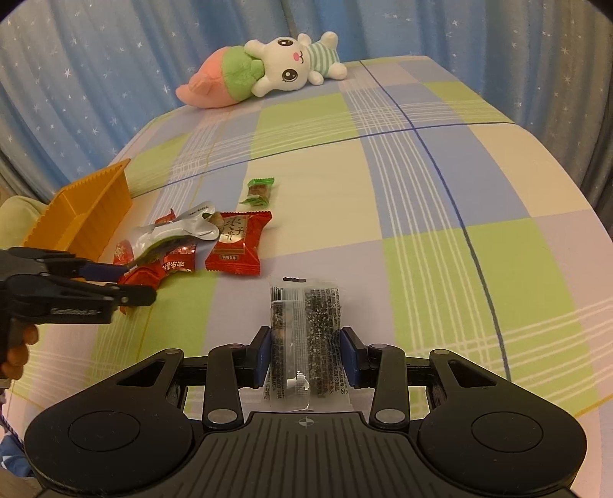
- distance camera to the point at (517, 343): 5.8 inches
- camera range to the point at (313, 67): 18.2 inches
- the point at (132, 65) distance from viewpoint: 22.7 inches
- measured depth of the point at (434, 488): 1.4 inches
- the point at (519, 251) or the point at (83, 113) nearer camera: the point at (519, 251)
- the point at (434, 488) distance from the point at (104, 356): 11.8 inches
